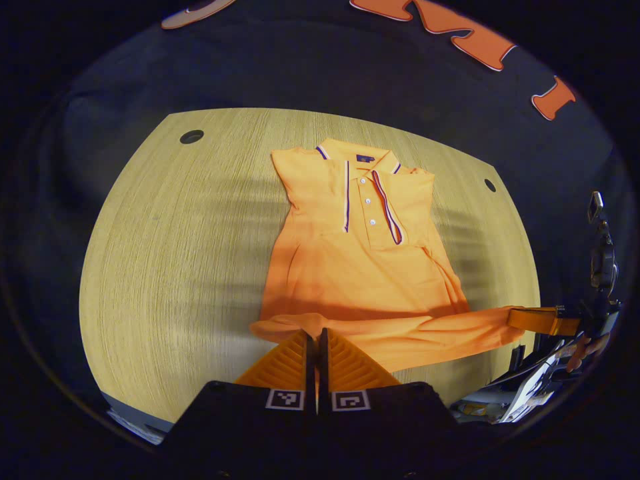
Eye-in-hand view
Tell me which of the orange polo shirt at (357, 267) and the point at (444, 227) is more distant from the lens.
The point at (444, 227)

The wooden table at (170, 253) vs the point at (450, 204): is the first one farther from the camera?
Nope

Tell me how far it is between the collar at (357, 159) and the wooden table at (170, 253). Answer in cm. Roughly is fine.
40 cm

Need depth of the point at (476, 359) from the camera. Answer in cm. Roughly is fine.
26 cm

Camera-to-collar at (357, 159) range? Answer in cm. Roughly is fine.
41 cm

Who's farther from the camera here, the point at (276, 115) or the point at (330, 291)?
The point at (276, 115)

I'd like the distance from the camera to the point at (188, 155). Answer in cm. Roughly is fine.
36 cm

